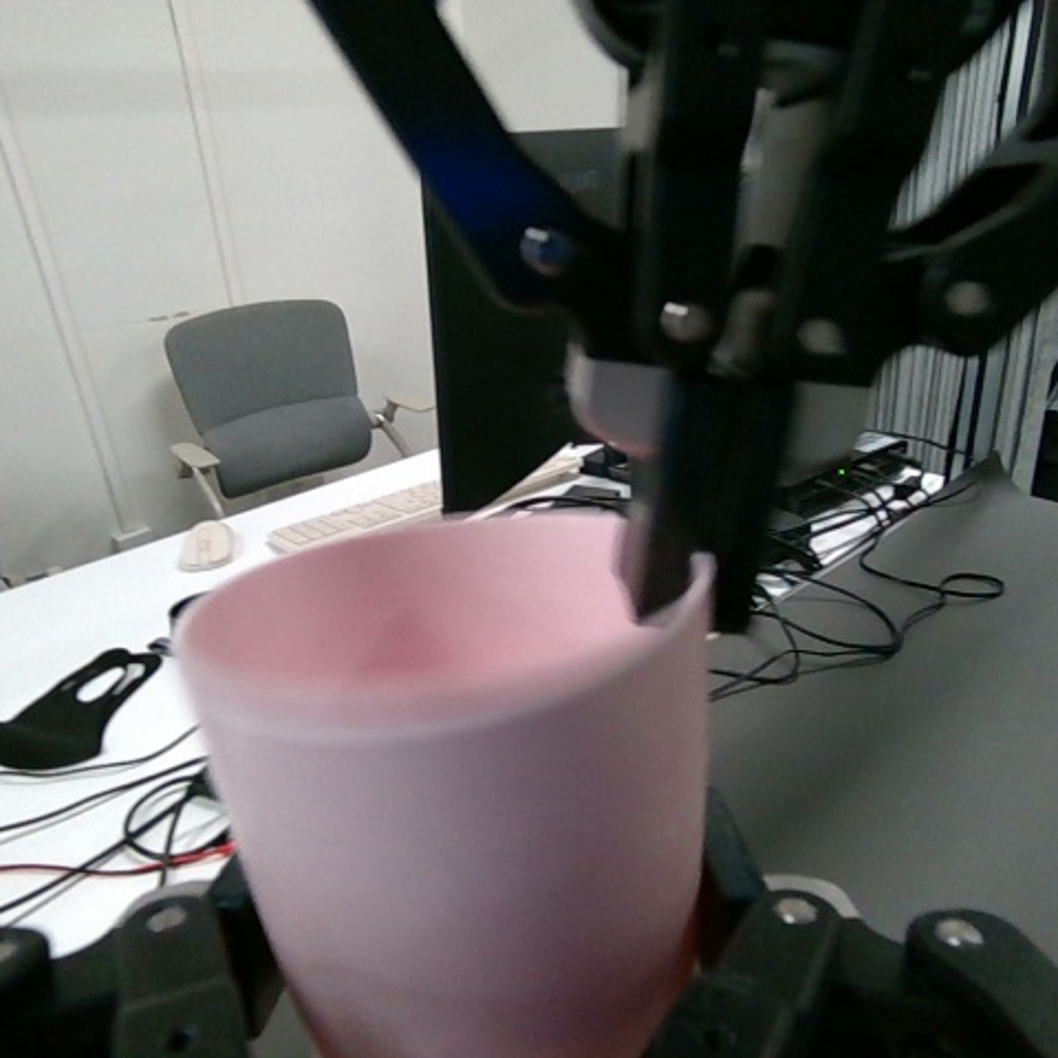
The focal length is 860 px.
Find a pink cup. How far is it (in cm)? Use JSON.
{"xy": [459, 750], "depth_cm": 9.0}
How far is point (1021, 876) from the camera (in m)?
0.549
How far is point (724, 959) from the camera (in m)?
0.099
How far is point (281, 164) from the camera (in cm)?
217.6
